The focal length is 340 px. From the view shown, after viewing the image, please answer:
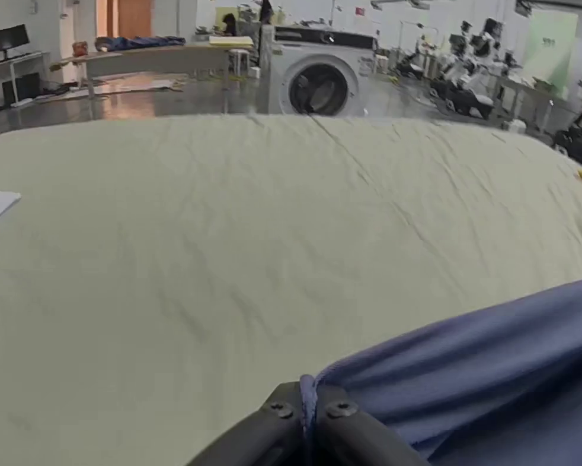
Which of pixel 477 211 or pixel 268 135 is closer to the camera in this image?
pixel 477 211

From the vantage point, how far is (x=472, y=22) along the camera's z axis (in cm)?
533.4

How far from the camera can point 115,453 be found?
17.7 centimetres

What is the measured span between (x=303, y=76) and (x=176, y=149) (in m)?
1.385

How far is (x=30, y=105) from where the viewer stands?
12.935 ft

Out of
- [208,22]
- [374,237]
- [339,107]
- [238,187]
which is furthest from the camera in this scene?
[208,22]

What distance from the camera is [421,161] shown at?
678mm

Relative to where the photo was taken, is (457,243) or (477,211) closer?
(457,243)

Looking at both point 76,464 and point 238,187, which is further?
point 238,187

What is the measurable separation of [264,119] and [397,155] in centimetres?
37.7

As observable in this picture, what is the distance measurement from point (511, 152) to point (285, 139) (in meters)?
0.691

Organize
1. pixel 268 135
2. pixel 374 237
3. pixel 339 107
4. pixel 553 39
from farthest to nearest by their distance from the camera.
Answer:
pixel 553 39
pixel 339 107
pixel 268 135
pixel 374 237

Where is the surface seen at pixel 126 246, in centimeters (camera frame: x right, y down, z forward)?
(-19.3, 1.5, 36.5)

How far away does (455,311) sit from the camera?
317mm

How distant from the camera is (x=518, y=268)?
1.262 ft

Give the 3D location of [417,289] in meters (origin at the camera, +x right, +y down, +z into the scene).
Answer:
(0.137, 0.062, 0.343)

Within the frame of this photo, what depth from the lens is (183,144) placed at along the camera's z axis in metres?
0.663

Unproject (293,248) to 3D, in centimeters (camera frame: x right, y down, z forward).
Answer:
(0.3, 1.8, 38.9)

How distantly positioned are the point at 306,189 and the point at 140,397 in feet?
1.260

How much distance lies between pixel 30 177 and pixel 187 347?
505 mm

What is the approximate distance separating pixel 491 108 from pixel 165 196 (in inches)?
205.56

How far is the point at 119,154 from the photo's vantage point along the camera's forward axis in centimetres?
60.3

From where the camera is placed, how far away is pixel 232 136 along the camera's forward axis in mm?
722
